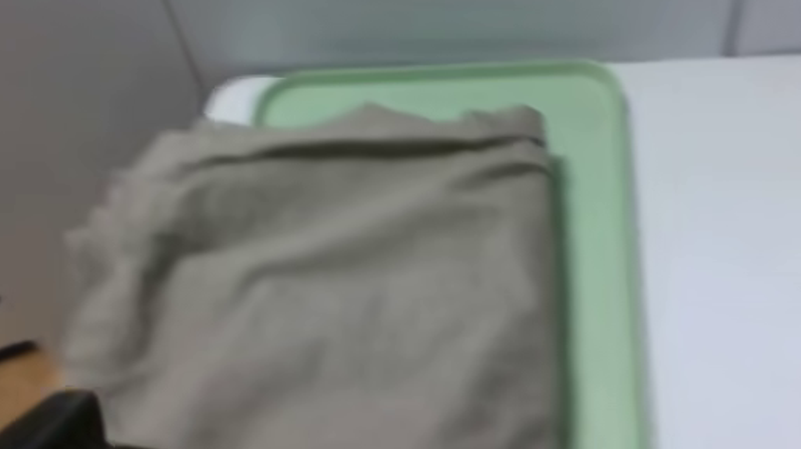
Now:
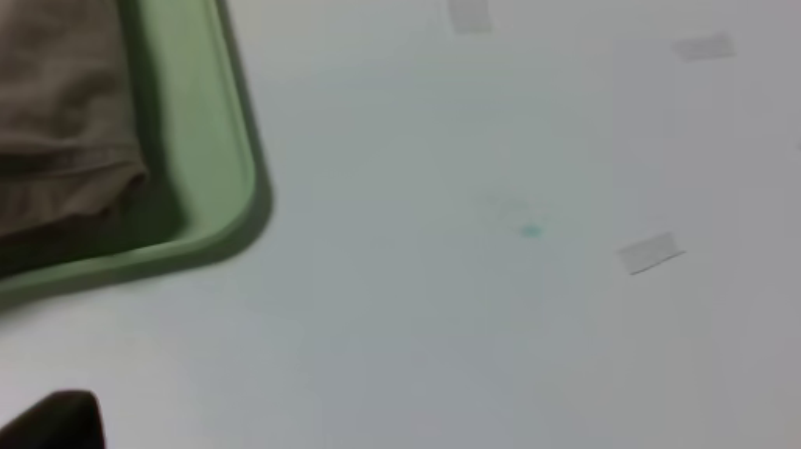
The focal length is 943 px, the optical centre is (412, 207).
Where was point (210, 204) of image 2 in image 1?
out of view
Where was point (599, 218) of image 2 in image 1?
out of view
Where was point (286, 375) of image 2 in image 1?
out of view
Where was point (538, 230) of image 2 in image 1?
out of view
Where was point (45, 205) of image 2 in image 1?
out of view
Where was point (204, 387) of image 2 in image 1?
out of view
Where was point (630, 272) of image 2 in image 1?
out of view
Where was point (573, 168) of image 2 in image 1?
out of view
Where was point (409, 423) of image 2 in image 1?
out of view
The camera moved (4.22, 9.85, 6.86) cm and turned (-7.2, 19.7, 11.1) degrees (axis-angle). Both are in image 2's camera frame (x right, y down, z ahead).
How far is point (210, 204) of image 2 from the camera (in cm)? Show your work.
Match in image 1: out of view, so can't triangulate
Depth: about 41.5 cm
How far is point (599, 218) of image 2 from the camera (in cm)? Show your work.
Match in image 1: out of view, so can't triangulate
Depth: about 42.3 cm
